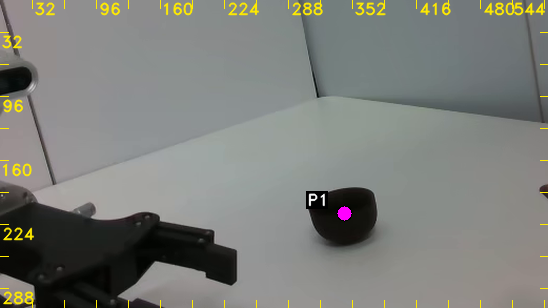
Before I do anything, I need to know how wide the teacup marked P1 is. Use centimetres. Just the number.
4.9
